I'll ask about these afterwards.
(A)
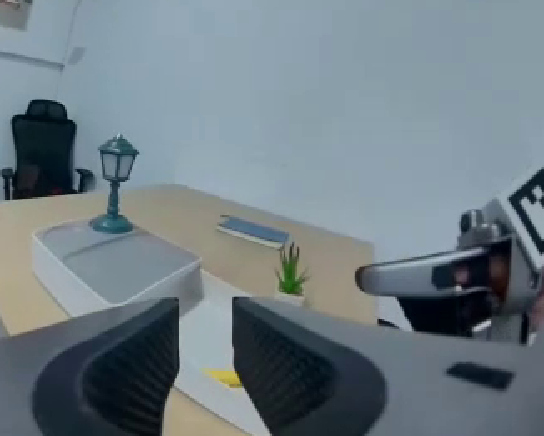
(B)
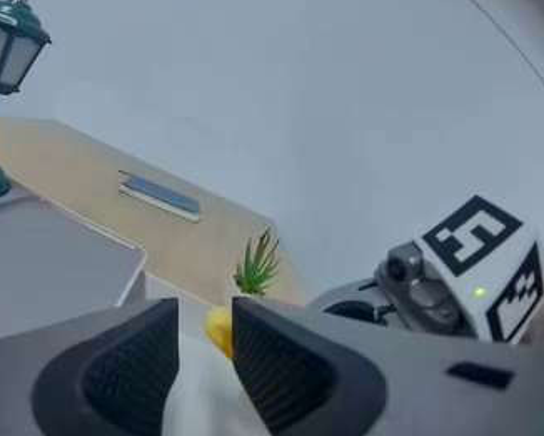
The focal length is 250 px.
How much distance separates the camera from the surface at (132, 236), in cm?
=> Close to 39.3 cm.
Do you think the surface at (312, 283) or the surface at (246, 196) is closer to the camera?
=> That's the surface at (246, 196).
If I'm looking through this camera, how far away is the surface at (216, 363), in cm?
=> 25.8 cm, roughly.
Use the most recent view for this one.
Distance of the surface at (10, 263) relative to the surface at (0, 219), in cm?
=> Best guess: 5.7 cm.
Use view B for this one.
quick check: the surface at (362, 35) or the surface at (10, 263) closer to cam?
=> I'd say the surface at (10, 263).
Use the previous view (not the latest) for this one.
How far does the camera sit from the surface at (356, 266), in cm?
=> It's 78.5 cm away.
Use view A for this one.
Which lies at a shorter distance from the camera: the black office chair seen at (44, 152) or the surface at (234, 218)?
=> The surface at (234, 218), I think.
